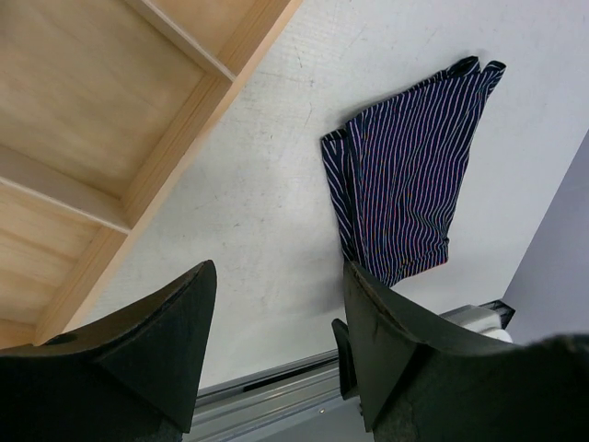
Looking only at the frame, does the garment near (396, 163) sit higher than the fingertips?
Yes.
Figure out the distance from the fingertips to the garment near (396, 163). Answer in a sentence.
The separation between the fingertips and the garment near (396, 163) measures 26.3 cm.
